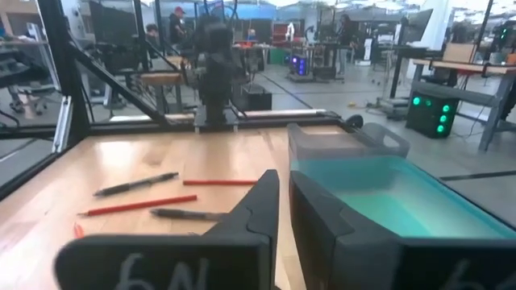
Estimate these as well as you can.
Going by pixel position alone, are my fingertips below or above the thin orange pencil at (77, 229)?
Above

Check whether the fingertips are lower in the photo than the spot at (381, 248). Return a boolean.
False

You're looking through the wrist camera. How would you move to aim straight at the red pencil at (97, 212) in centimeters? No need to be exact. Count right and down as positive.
[-25, 18]

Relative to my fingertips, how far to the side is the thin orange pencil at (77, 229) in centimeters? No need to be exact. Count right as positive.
-26

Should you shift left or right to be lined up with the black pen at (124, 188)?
left

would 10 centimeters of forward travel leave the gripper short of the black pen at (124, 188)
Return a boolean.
True

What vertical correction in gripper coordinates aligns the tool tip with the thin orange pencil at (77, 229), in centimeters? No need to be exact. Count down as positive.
18

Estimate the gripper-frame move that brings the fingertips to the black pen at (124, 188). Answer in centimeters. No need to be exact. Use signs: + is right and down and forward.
[-24, 18, 30]

